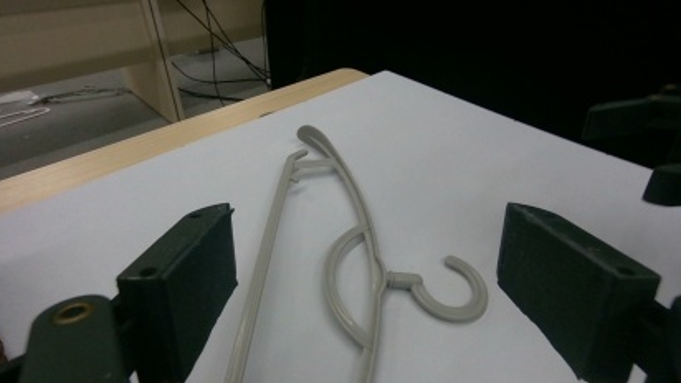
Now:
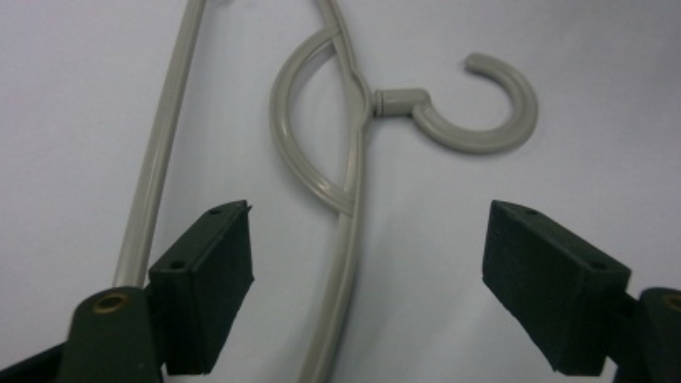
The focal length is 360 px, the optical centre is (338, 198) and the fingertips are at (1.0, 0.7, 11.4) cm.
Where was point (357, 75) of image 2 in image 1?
[378, 258]
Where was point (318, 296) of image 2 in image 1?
out of view
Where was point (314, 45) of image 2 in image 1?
[353, 234]
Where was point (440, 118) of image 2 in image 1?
[428, 294]
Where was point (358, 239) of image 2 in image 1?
[374, 368]
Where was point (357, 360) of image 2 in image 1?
out of view
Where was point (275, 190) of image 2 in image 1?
[320, 328]
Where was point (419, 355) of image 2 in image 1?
out of view
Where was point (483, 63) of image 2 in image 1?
[455, 262]
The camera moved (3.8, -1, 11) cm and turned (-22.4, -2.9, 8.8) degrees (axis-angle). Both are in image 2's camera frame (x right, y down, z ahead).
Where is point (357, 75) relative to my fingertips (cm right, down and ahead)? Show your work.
Match in image 1: (378, 258)
Lens distortion: small
Corrected for the turn = (378, 258) rotated by (22.4, 2.9, -8.8) degrees = (395, 107)
Disparity in x = 395 - 357 = 38 px
Pixels from centre = 395 - 338 = 57 px
Depth = (focal length × move right - pixels from centre × move ahead) / disparity = (360 × 3.8 - 57 × 11) / 38 = (1368 - 627) / 38 = 741 / 38 = 19.5 cm
Right of the camera = (x - centre x) × depth / focal length = (357 - 338) × 19.5 / 360 = 1.0 cm
Down from the camera = (y - centre y) × depth / focal length = (75 - 198) × 19.5 / 360 = -6.7 cm
From the fingertips = (right, down, depth) - fingertips = (1.0, -6.7, 19.5) - (1.0, 0.7, 11.4) = (0.0, -7.4, 8.1) cm
Between the fingers? no
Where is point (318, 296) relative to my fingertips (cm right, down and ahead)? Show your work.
Match in image 1: out of view, so can't triangulate
Estimated depth ≈ 14.9 cm
Right of the camera = (x - centre x) × depth / focal length = (318 - 338) × 14.9 / 360 = -0.8 cm
Down from the camera = (y - centre y) × depth / focal length = (296 - 198) × 14.9 / 360 = 4.1 cm
From the fingertips = (right, down, depth) - fingertips = (-0.8, 4.1, 14.9) - (1.0, 0.7, 11.4) = (-1.8, 3.4, 3.5) cm
Between the fingers? no
